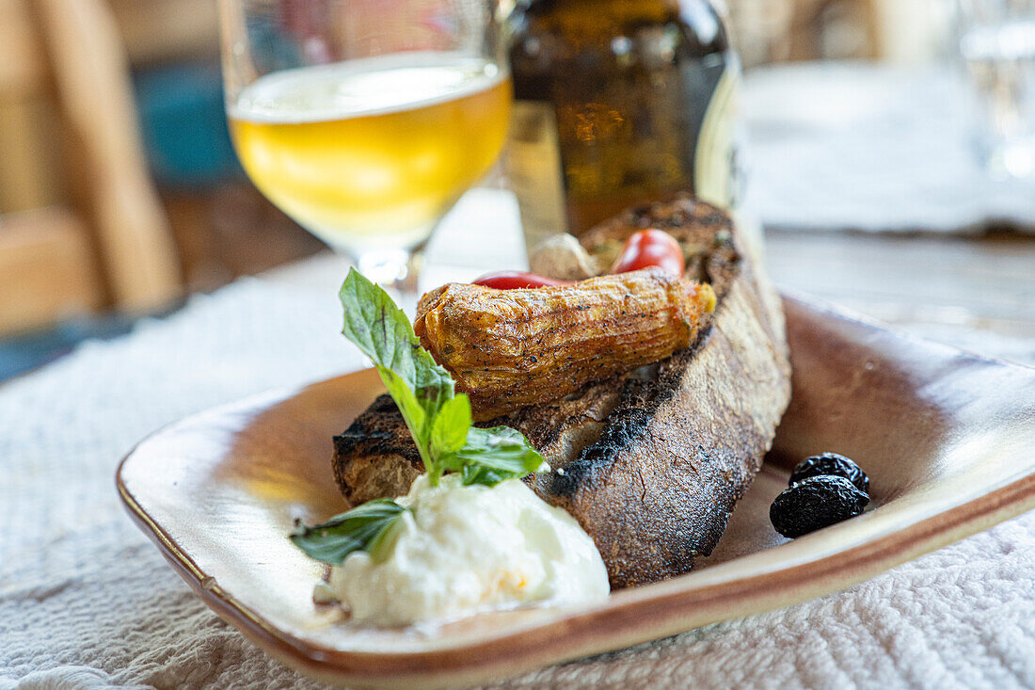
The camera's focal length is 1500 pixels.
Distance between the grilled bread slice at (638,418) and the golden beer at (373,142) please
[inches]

5.6 inches

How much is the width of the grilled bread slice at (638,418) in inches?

3.2 inches

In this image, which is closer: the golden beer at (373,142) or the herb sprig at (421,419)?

the herb sprig

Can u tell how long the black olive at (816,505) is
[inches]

0.9 inches

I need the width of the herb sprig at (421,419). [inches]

2.1 inches

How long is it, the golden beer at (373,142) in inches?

3.3 inches

